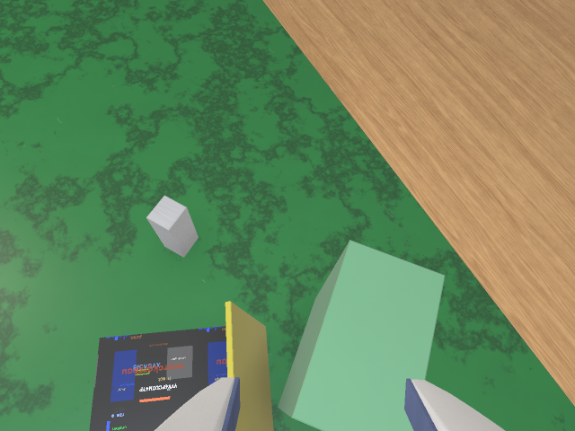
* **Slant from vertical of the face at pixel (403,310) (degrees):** 90°
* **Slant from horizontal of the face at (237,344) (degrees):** 78°
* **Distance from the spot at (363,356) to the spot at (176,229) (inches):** 8.7 inches
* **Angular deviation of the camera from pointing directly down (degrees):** 26°
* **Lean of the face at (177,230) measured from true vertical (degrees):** 0°
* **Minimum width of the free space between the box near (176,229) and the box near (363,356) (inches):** 6.0 inches
